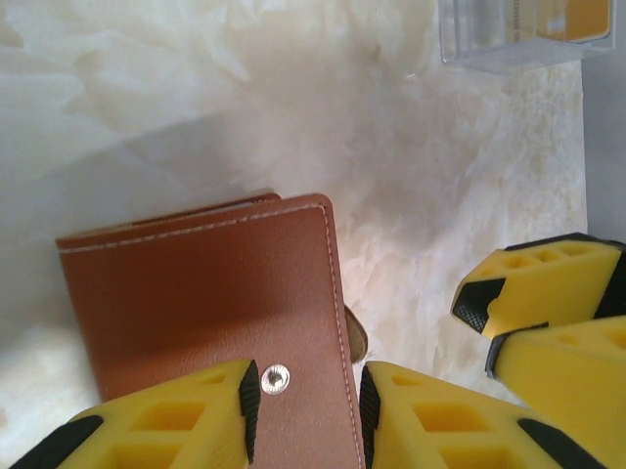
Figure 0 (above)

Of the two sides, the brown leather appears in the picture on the left.
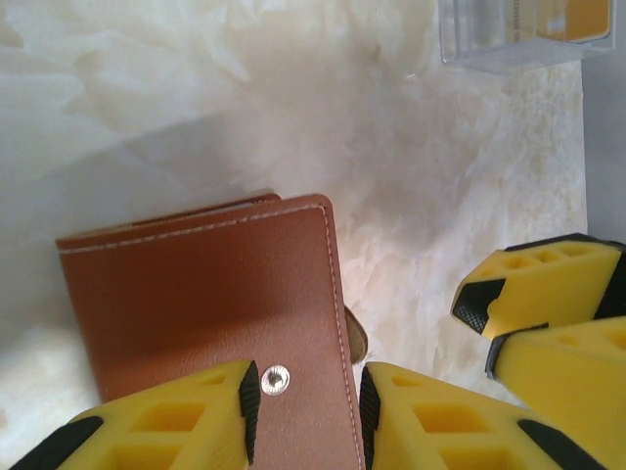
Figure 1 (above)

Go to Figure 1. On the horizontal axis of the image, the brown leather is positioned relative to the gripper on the left.
